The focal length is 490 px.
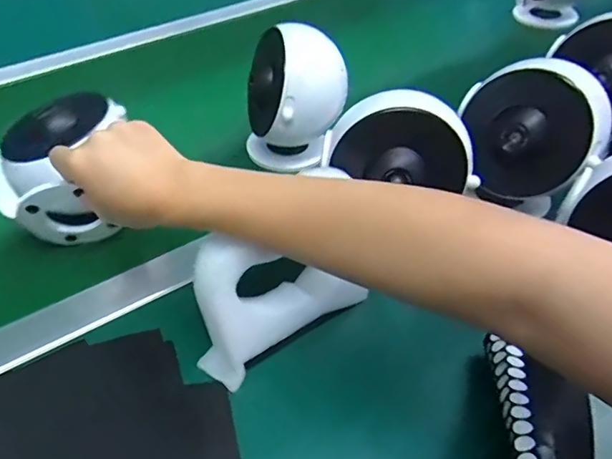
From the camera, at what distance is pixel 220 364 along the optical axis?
1.078 feet

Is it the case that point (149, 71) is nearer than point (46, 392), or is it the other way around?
point (46, 392)

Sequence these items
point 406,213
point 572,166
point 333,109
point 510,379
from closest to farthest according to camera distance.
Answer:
point 406,213 < point 510,379 < point 572,166 < point 333,109

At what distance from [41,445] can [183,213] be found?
0.17m

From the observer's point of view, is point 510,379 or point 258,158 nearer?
point 510,379

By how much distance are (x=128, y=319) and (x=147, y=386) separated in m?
0.06

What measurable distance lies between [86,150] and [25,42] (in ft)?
2.79

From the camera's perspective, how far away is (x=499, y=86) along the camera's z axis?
1.334 feet

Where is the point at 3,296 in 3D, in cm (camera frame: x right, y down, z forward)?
(-32.5, 7.1, 48.5)

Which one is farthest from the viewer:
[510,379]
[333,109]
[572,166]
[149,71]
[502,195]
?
[149,71]

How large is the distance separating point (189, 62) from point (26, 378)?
84.5cm

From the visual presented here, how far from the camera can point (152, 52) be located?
3.249ft

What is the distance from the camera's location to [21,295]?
49.3 centimetres

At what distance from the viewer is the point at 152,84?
1015mm

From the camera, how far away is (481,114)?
1.348 ft

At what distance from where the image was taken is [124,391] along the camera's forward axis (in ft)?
1.03

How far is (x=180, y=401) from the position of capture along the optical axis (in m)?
0.31

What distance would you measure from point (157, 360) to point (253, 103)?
0.27m

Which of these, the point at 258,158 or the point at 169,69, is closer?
the point at 258,158

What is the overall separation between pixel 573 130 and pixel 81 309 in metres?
0.42

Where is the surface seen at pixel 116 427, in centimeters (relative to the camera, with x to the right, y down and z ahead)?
(-12.5, 12.9, 29.7)

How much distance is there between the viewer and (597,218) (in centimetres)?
34.3

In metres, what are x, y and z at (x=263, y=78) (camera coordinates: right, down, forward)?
(-0.043, -0.138, 0.463)
